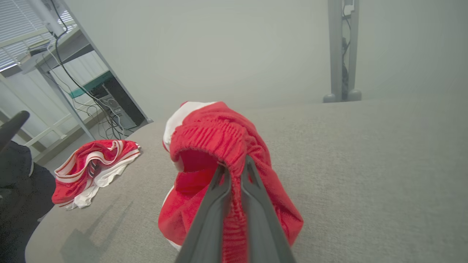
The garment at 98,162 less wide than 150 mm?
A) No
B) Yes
B
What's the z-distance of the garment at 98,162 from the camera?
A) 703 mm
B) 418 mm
B
